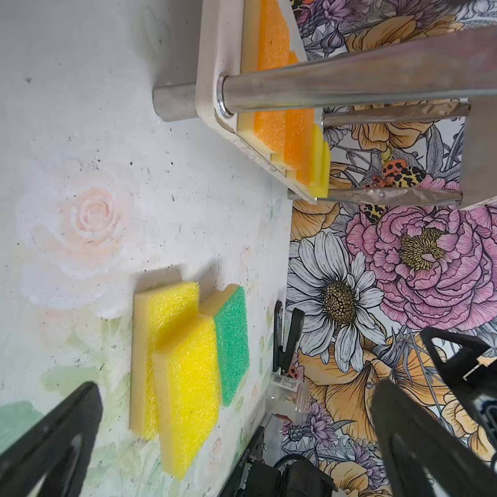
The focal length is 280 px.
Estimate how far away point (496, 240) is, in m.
0.602
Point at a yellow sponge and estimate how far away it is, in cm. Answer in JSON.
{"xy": [186, 358], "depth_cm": 23.3}
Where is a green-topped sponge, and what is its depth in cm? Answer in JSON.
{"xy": [225, 306], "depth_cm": 30.5}
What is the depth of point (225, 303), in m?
0.308
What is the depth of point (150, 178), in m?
0.242
